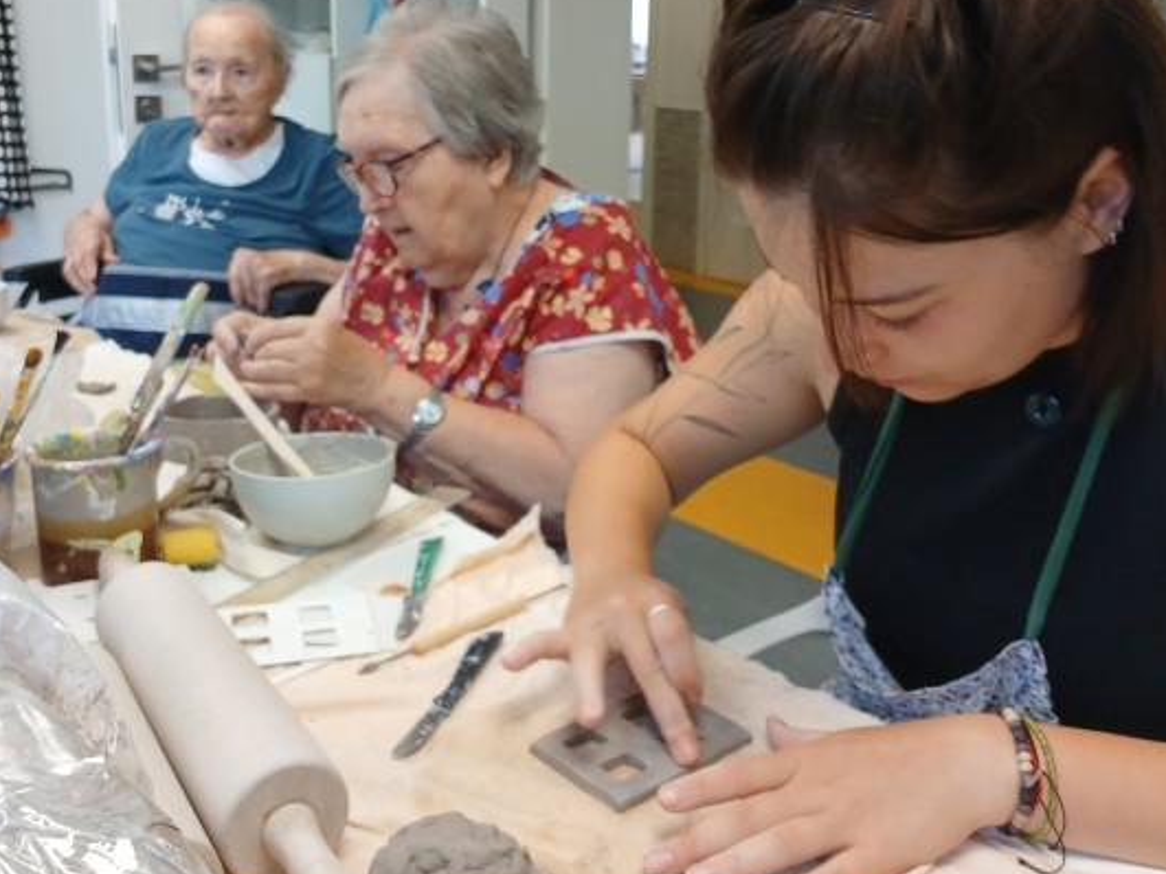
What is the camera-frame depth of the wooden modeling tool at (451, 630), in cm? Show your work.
Edge pixels: (361, 666), (564, 589)
Real size parallel to the image plane: about 17.2 cm
Apparent size = sqrt((564 - 361)^2 + (666 - 589)^2) = 217 px
Focal length: about 1240 px
Distance = focal length * real size / apparent size = 1240 * 17.2 / 217 = 98.3 cm
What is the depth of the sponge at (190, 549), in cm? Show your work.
Edge pixels: (159, 547), (222, 547)
Real size parallel to the image plane: about 5.5 cm
Apparent size = 222 - 159 = 63 px
Distance = focal length * real size / apparent size = 1240 * 5.5 / 63 = 108.3 cm
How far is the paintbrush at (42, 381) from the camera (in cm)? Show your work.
Edge pixels: (66, 328), (21, 427)
Real size parallel to the image plane: about 9.5 cm
Apparent size = sqrt((66 - 21)^2 + (427 - 328)^2) = 109 px
Distance = focal length * real size / apparent size = 1240 * 9.5 / 109 = 108.1 cm
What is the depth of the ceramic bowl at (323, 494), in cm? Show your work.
Edge pixels: (229, 477), (395, 477)
Real size parallel to the image plane: about 15.0 cm
Apparent size = 395 - 229 = 166 px
Distance = focal length * real size / apparent size = 1240 * 15.0 / 166 = 112.0 cm
